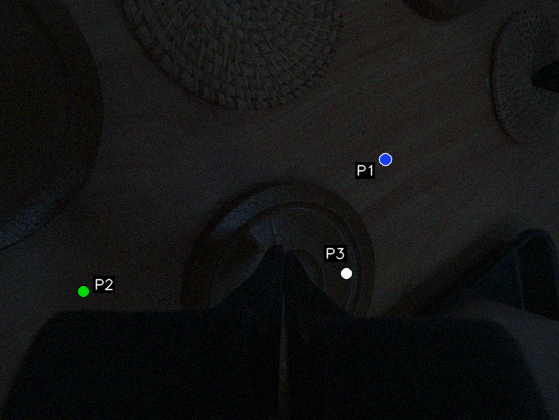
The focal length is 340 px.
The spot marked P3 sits 8 inches from the camera.
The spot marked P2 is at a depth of 5 inches.
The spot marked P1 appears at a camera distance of 8 inches.
